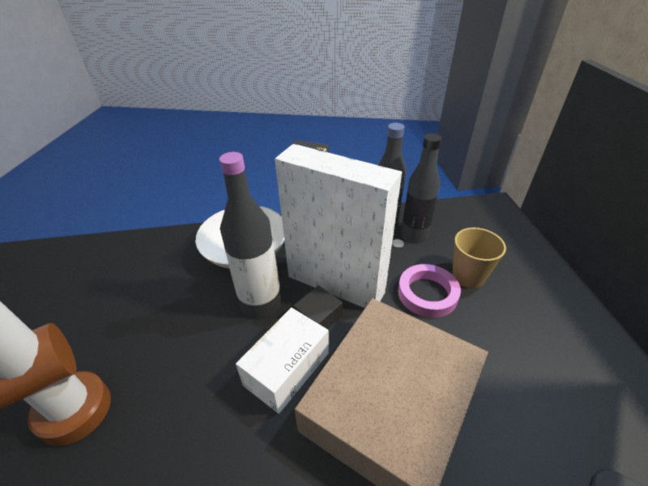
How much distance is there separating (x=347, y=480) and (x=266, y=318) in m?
0.29

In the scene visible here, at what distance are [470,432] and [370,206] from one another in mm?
342

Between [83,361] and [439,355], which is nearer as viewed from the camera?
[439,355]

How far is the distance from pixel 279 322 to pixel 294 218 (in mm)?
172

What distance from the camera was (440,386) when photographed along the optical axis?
19.67 inches

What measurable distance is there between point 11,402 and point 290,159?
0.46 metres

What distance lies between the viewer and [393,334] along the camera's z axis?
0.56m

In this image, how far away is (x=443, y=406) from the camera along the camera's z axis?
48.0 centimetres

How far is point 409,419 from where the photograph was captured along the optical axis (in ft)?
1.54

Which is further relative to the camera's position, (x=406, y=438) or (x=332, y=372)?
(x=332, y=372)

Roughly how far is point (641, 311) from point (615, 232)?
5.93 inches

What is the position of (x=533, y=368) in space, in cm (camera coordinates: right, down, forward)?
(32.9, 19.6, 59.4)

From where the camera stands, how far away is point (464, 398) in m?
0.49

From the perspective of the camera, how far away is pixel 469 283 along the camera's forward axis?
0.71 m

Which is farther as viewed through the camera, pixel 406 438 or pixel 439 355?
pixel 439 355

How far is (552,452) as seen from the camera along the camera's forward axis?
0.51 m

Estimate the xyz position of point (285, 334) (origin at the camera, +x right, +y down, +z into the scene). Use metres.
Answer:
(-0.058, 0.139, 0.571)

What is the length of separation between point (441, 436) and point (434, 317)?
0.24m

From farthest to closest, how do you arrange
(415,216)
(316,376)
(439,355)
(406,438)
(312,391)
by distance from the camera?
(415,216) → (316,376) → (439,355) → (312,391) → (406,438)

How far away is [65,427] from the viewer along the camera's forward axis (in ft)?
1.66

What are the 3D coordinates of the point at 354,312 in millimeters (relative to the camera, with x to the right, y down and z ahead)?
(55, 124, 681)

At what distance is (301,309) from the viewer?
0.64 m

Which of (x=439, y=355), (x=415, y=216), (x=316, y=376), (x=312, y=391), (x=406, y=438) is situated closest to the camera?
(x=406, y=438)
